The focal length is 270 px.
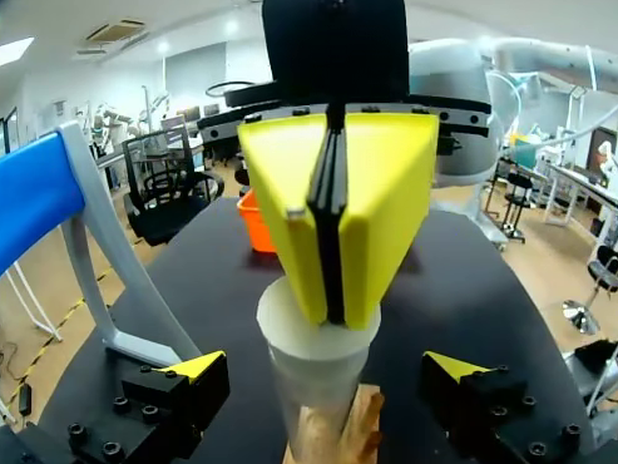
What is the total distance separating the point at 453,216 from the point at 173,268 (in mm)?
647

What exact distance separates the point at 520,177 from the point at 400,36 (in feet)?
9.279

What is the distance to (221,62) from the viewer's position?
4.470 m

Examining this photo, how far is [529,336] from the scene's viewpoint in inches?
10.34

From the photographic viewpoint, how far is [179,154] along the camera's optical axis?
5.082 feet

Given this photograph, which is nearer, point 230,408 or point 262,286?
point 230,408

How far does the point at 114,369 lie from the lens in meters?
0.232

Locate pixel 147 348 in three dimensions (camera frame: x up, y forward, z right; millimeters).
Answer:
(-133, 255, -197)

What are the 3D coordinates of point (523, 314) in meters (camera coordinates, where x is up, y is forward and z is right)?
(-0.120, 0.303, 0.336)

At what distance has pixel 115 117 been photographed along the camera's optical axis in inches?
73.00

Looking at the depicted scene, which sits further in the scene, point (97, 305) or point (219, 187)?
point (219, 187)

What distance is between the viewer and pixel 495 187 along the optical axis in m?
3.548

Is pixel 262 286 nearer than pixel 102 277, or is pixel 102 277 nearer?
pixel 262 286

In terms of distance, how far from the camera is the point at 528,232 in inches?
88.03

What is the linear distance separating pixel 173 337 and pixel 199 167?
2676 millimetres

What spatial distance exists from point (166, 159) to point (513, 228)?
3030 mm

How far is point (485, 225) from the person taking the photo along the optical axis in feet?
6.789
